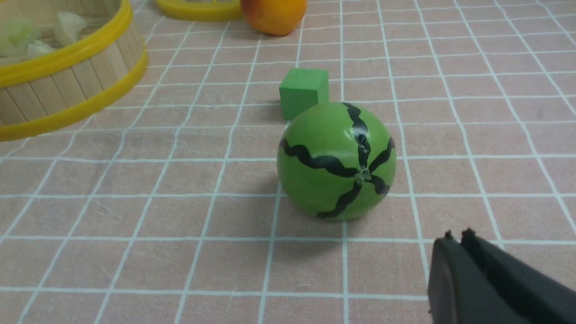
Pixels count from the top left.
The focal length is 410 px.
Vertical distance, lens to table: 21.4 centimetres
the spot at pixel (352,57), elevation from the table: 0.0 centimetres
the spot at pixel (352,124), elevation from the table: 7.3 centimetres
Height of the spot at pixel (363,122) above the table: 7.2 centimetres
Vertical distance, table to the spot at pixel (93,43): 5.9 centimetres
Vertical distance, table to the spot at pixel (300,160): 5.9 centimetres
